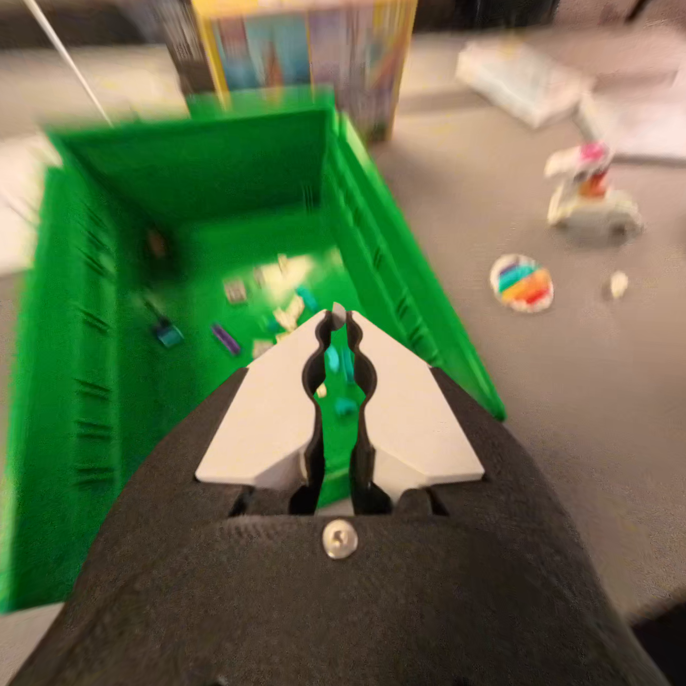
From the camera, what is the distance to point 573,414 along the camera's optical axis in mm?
250

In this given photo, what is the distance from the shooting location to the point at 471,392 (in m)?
0.153

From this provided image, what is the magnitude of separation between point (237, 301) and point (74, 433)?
0.151 meters

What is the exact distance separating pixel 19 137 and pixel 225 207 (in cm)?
28.1

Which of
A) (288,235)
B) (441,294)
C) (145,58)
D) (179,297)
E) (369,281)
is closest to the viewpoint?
(441,294)

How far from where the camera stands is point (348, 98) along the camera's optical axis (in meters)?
0.303

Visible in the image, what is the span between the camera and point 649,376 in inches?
10.61

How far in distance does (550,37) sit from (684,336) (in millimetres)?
613

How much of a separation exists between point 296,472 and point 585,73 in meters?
0.766

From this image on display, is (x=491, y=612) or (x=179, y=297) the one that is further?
(x=179, y=297)

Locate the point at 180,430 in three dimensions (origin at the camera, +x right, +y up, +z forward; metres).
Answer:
(-0.042, -0.022, 0.074)

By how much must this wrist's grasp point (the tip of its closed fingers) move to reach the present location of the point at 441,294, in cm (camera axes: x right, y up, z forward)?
(5.6, 1.3, 1.3)

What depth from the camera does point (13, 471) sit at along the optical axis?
11.5 cm

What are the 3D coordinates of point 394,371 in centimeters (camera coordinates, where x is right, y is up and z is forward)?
(1.7, -0.9, 9.5)

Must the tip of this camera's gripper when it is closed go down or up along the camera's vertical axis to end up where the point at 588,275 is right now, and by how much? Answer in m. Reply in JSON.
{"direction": "up", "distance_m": 0.058}

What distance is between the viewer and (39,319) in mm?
147

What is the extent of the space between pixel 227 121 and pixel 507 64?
0.517 metres

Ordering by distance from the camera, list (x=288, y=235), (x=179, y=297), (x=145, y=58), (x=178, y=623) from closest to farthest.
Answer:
(x=178, y=623), (x=179, y=297), (x=288, y=235), (x=145, y=58)

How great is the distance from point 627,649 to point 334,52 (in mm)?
386

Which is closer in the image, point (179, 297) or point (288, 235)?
point (179, 297)

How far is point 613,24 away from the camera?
2.399 m

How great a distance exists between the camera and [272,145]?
0.831 feet

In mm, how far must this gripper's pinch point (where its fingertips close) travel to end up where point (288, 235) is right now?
187

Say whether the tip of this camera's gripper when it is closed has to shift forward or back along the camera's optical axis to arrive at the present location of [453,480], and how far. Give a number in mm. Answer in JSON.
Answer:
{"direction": "back", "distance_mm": 89}

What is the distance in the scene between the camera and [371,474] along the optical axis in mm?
76

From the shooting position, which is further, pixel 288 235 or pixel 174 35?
pixel 174 35

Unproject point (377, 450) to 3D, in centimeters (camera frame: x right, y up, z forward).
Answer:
(0.8, -2.6, 7.0)
